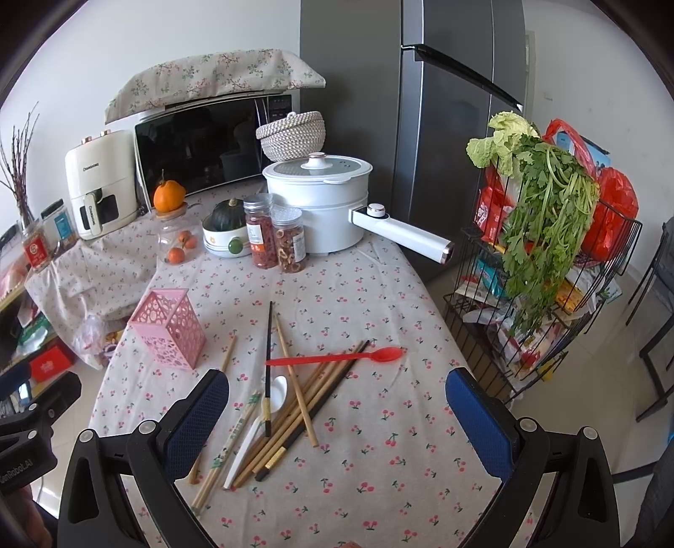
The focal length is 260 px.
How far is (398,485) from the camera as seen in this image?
217 mm

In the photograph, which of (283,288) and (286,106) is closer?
(283,288)

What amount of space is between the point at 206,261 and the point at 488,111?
101.5 cm

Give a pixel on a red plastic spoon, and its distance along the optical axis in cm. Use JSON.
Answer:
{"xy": [337, 357], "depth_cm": 34.6}

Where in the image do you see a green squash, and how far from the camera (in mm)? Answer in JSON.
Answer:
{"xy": [228, 216], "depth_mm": 515}

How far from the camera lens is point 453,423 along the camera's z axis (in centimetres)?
26.9

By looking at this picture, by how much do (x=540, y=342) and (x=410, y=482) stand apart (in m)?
0.31

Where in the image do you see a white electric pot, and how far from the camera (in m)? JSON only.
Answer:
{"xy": [320, 198], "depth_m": 0.458}

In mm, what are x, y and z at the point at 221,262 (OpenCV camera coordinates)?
(-265, -77, 539)

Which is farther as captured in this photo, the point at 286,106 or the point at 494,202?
the point at 286,106

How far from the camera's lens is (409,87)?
1.541 ft

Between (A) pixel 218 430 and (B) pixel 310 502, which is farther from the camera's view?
(A) pixel 218 430

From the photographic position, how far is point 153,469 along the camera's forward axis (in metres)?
0.04

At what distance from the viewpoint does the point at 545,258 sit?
9.72 inches

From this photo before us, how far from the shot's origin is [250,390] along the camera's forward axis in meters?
0.32

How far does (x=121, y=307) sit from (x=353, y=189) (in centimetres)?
72.9

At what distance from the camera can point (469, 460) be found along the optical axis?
228mm

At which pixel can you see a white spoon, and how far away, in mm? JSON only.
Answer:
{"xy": [279, 393], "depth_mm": 311}

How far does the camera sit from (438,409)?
11.39 inches

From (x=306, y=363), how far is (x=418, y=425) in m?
0.17

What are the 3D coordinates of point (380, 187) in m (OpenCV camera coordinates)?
(0.121, -0.324, 0.715)
